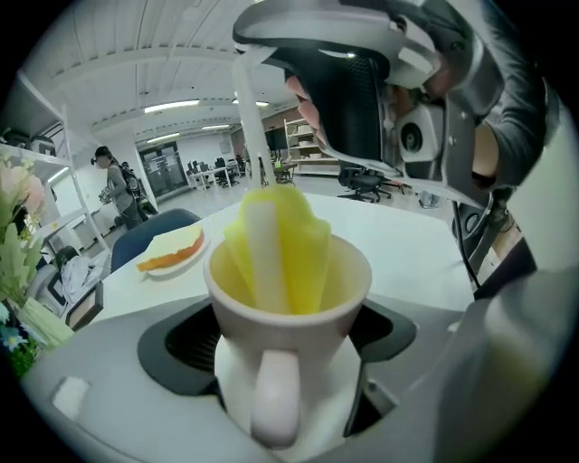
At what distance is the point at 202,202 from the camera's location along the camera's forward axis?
336.8cm

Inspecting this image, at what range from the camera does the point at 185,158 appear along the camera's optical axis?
457.1cm

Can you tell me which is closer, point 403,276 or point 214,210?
point 403,276

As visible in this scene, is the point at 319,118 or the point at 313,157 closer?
the point at 319,118

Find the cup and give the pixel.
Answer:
[288,334]

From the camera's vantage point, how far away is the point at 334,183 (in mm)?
3442

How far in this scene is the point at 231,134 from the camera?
5.068 m

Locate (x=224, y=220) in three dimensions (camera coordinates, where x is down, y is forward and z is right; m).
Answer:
(-0.027, 0.358, -0.172)

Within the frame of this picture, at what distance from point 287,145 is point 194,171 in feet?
12.380

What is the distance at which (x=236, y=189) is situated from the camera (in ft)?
12.917

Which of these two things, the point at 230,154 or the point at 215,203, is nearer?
the point at 215,203

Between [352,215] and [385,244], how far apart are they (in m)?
0.111

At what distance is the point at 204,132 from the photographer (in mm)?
4579

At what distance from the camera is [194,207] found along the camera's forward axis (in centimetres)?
307.8

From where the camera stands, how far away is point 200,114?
3.375 meters

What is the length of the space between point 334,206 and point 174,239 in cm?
38.4

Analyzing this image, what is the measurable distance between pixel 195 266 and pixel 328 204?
1.111ft

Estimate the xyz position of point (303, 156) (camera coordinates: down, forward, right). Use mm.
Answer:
(-2558, 4432, 583)
